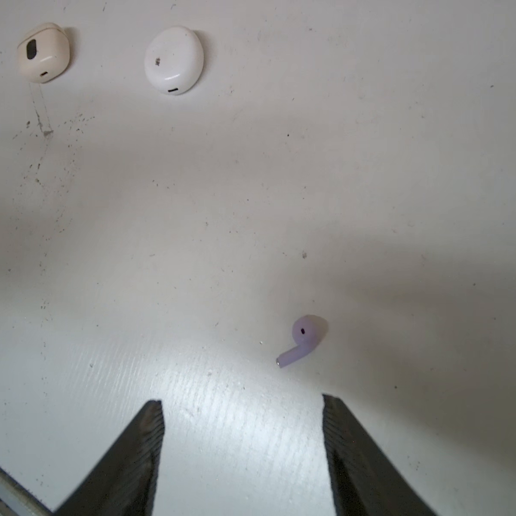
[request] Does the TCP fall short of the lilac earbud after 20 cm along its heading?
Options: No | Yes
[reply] No
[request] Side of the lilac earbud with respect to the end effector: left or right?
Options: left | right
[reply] right
